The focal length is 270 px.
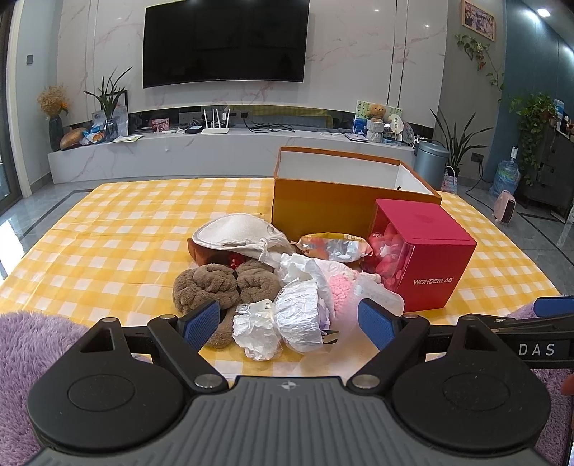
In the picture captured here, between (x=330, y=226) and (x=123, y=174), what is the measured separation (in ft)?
6.374

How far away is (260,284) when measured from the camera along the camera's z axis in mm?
302

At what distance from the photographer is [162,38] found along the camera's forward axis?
4.440 feet

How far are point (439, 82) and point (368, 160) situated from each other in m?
1.905

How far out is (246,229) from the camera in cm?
39.3

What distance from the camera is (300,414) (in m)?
0.051

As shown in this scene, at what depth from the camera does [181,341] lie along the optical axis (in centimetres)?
8.0

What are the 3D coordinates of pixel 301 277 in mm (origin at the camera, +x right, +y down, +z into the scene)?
(13, 40, 282)

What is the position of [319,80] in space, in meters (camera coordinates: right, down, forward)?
(0.224, -1.173, 1.720)

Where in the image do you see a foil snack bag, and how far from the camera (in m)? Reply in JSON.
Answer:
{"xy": [333, 246], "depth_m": 0.399}

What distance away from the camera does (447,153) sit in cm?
156.9

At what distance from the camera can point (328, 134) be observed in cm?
188.6

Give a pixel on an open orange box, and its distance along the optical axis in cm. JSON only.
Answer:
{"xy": [340, 212], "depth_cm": 42.6}

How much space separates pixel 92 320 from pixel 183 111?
1942 mm

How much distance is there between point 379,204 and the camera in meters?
0.354

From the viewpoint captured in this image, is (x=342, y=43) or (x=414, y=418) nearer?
(x=414, y=418)

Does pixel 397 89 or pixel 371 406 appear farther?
pixel 397 89

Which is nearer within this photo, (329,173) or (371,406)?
(371,406)

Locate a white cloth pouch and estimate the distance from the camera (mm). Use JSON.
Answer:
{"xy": [236, 233], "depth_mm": 374}

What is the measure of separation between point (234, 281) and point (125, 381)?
10.12 inches
